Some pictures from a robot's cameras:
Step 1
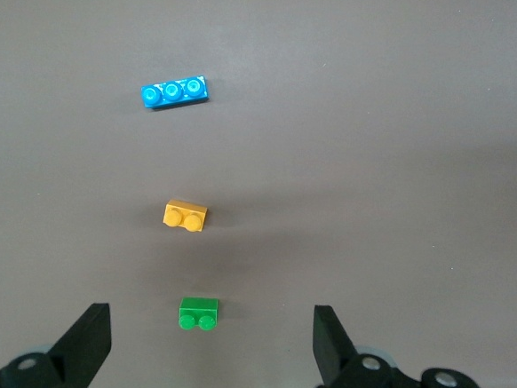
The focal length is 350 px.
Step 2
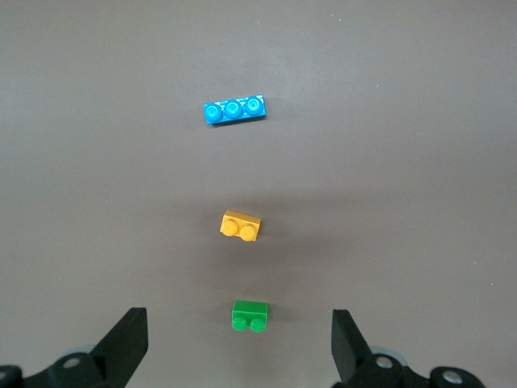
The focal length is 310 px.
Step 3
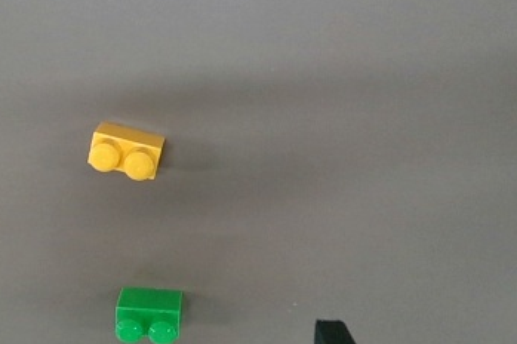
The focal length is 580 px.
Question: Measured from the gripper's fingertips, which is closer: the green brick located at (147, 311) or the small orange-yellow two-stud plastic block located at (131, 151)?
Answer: The small orange-yellow two-stud plastic block.

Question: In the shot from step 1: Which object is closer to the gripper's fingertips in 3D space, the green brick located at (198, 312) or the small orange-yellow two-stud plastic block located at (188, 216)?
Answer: The small orange-yellow two-stud plastic block.

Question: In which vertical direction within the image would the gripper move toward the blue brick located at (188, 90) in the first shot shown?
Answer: Up.

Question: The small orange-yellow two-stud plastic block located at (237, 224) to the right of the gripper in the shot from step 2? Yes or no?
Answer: No.

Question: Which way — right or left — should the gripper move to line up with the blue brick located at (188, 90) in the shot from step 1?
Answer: Left.

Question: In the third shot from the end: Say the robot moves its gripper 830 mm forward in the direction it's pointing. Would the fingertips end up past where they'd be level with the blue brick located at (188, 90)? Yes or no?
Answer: Yes.

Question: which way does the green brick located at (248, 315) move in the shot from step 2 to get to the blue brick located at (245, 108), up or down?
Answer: Up.

